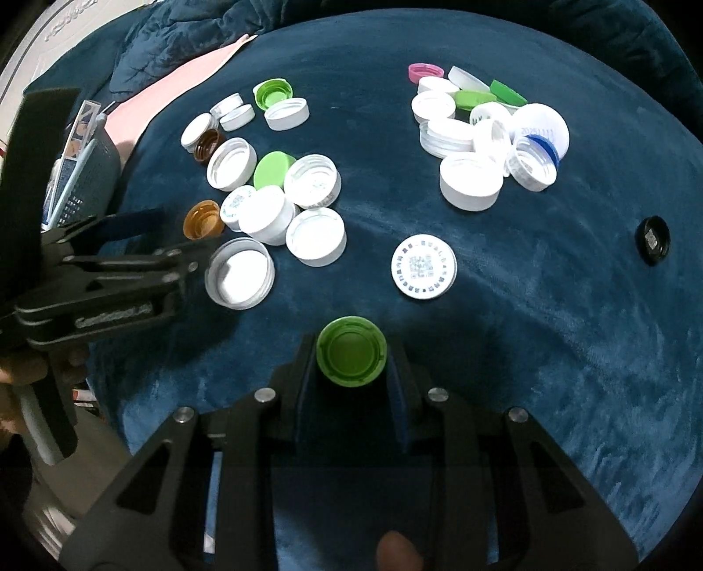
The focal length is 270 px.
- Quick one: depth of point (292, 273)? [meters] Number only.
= 0.145
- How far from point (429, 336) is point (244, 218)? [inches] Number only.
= 4.7
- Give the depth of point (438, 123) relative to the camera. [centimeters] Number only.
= 14.4
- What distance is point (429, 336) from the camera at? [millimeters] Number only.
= 119
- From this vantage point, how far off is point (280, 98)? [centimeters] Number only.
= 19.1
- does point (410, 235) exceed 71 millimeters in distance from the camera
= yep
